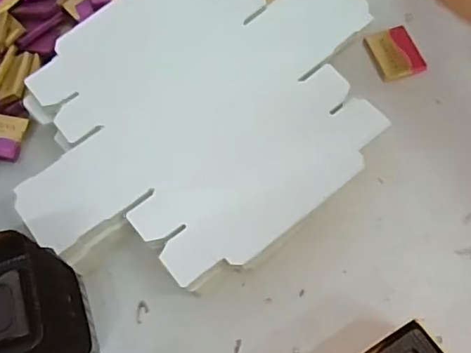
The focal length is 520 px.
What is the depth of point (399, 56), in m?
0.365
